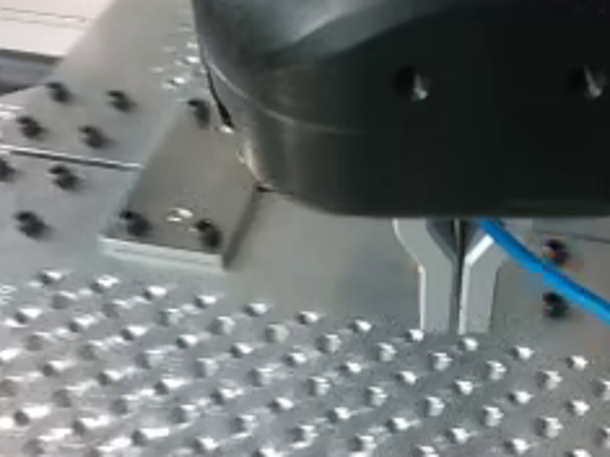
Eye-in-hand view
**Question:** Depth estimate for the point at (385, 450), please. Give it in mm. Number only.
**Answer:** 252

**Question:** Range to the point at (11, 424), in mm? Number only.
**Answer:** 267

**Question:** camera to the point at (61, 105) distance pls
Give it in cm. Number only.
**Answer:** 39.9

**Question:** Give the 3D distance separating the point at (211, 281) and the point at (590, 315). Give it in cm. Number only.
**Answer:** 14.7

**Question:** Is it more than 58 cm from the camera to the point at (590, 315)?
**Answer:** no

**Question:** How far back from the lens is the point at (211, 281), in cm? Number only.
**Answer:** 31.1

